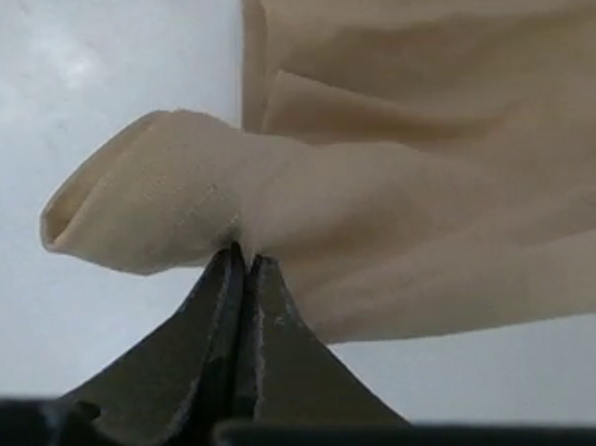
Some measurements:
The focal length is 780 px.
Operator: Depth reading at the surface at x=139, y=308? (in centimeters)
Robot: About 36.6 cm.
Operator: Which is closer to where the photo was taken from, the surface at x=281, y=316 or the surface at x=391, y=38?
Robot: The surface at x=281, y=316.
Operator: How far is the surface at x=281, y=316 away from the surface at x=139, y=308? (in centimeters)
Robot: About 26.9 cm.
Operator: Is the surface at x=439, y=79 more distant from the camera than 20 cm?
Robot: Yes.
